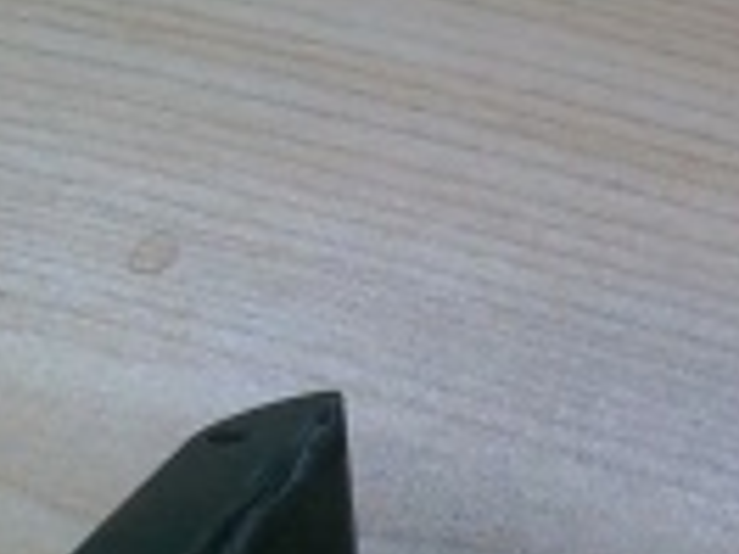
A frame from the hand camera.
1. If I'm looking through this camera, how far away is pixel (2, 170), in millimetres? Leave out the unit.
145
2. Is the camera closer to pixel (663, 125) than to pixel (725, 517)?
No.
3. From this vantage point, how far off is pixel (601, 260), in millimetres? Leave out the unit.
122
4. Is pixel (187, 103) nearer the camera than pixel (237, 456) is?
No.
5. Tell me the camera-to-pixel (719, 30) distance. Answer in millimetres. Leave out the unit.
136
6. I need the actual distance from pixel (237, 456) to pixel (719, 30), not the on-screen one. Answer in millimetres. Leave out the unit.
82
